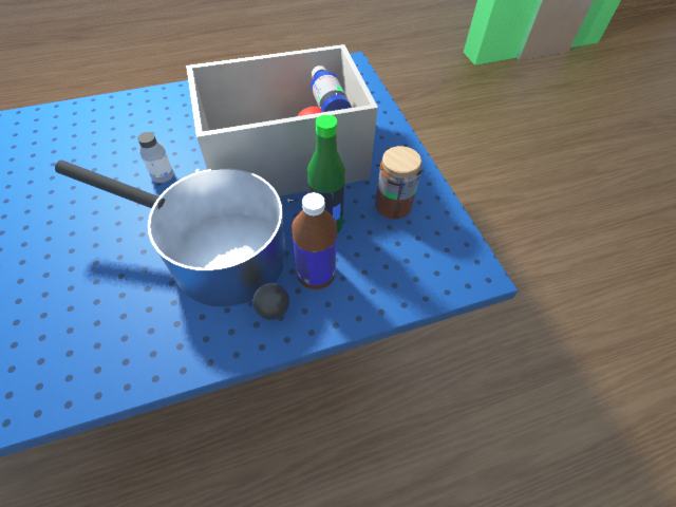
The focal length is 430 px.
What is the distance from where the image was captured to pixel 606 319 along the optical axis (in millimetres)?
1425

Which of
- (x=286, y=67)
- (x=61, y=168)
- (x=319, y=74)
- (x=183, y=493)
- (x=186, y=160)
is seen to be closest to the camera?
(x=61, y=168)

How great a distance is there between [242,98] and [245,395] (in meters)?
0.837

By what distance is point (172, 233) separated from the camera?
72.2cm

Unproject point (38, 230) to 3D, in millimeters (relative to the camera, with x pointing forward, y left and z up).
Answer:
(767, 539, 41)

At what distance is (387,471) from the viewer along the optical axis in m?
1.150

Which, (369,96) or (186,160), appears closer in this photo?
(369,96)

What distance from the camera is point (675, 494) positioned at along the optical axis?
1.134 metres

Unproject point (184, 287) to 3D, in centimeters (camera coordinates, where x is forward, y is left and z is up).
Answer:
(67.0, 24.2, -5.4)

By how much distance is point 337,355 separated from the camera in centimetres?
133.3

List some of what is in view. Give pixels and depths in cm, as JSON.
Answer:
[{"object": "jar", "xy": [397, 182], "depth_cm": 71.5}, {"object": "ball", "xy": [270, 301], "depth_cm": 63.6}, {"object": "bottle", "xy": [315, 243], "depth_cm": 60.5}]

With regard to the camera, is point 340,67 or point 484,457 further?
point 484,457

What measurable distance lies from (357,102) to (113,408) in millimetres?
640

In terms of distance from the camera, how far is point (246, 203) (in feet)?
2.513

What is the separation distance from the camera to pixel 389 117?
97.1 cm

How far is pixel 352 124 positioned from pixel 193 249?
1.153 ft

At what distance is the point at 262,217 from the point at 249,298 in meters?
0.165

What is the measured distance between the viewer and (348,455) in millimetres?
1170
